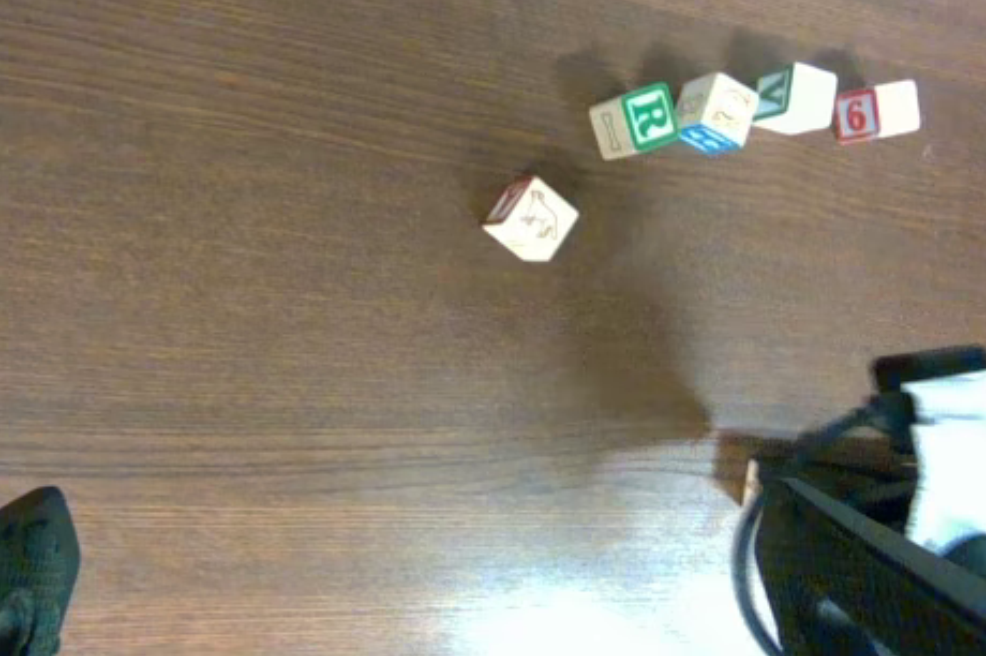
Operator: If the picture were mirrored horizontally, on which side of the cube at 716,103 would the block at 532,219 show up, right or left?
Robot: Right
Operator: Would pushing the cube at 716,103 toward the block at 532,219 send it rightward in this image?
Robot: No
